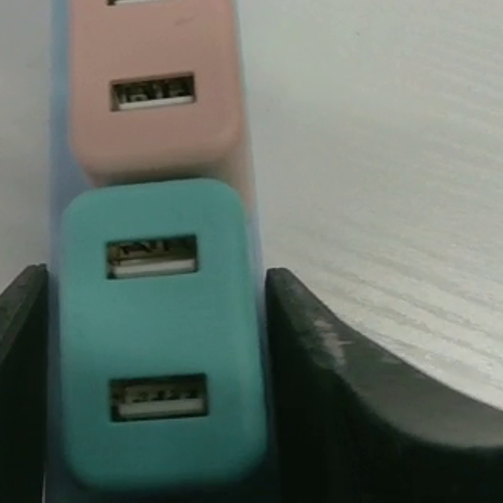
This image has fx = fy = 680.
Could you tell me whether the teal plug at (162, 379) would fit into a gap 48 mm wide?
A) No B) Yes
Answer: B
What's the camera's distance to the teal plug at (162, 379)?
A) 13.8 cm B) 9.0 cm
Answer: B
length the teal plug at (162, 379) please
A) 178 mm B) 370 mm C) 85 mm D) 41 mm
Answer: D
